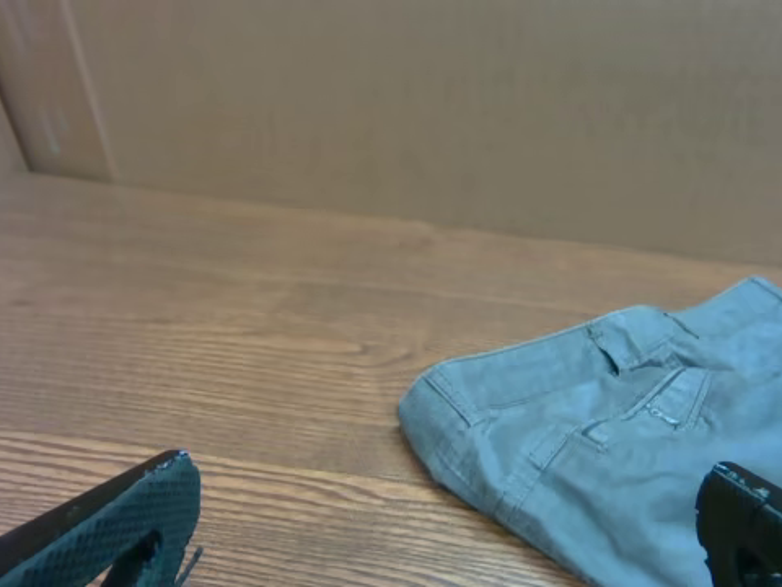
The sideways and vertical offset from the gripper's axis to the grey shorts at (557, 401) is 6.8 centimeters to the right and 14.2 centimeters down.
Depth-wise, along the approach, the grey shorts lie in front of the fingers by 20.9 centimeters.
